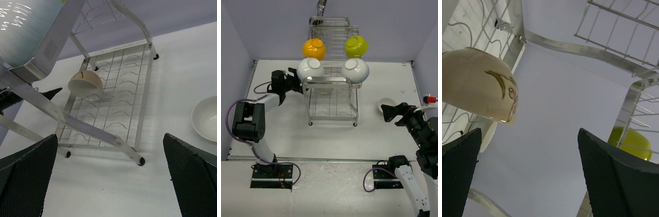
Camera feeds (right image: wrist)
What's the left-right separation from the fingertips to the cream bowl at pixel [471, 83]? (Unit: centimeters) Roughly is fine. 5cm left
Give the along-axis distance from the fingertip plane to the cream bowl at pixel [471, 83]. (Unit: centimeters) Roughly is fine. 5cm
